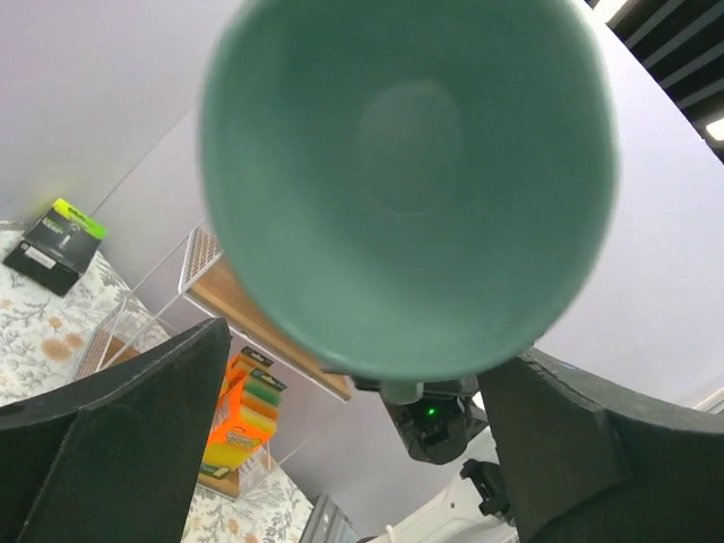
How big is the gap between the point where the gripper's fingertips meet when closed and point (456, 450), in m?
0.230

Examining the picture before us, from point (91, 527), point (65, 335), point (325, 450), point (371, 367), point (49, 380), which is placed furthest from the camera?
point (325, 450)

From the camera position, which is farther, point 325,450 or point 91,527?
point 325,450

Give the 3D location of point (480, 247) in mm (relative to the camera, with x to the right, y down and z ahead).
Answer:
(36, -8, 125)

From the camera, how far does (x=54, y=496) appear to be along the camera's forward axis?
64 mm

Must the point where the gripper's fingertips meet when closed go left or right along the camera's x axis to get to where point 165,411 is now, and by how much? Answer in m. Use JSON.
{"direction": "left", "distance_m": 0.042}

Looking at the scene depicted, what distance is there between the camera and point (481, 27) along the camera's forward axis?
100 mm

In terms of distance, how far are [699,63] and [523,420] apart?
253.3 centimetres

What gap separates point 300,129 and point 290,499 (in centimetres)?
82.1

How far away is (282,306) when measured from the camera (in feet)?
0.355

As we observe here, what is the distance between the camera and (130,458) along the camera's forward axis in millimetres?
86

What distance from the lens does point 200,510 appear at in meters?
0.628

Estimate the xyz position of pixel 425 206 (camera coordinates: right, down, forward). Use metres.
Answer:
(0.022, -0.021, 0.137)

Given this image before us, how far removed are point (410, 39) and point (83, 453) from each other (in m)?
0.113

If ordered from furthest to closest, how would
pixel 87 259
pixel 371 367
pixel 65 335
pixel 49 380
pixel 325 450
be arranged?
pixel 325 450, pixel 87 259, pixel 65 335, pixel 49 380, pixel 371 367

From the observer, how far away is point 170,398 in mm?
103

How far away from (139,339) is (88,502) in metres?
0.788

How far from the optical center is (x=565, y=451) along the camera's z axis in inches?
3.31

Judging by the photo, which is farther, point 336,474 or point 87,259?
point 336,474

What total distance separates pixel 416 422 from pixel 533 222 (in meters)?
0.248

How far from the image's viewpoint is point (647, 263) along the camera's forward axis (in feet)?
2.580

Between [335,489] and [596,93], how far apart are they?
93.9 centimetres

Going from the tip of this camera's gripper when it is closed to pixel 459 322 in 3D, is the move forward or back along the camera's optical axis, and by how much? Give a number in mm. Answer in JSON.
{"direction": "back", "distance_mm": 32}

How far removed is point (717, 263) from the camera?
2.547 ft

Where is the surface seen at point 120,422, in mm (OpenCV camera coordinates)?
(-43, 27, 81)

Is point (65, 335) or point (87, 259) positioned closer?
point (65, 335)

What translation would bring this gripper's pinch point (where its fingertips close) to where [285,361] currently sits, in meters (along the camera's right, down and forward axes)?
(-0.090, 0.098, 0.449)
